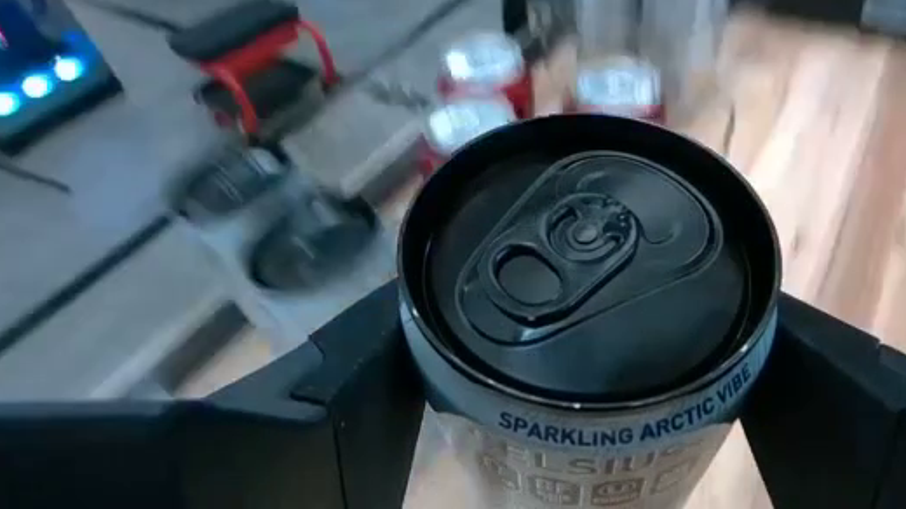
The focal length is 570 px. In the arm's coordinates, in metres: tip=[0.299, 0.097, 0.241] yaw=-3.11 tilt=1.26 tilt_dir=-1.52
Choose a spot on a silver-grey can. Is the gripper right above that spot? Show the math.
Silver-grey can: pixel (586, 291)
Going straight down, the gripper lands at: (578, 298)
Error right in the picture ≈ 0.000 m
Error up in the picture ≈ -0.018 m
Picture right, in the arm's axes = (cos(yaw), sin(yaw)) = (cos(-3.11), sin(-3.11)) = (-1.000, -0.032)
Picture up, in the arm's axes = (-sin(yaw), cos(yaw)) = (0.032, -1.000)
Move = error right × picture right + error up × picture up = 0.000 × (-1.000, -0.032) + (-0.018) × (0.032, -1.000) = (-0.001, 0.018) m
Target = tip + move = (0.299, 0.097) + (-0.001, 0.018) = (0.298, 0.115) m
Distance to move = √((-0.001)² + 0.018²) = 0.018 m
Lined up (within 0.02 m)? 0.018 < 0.02, so yes
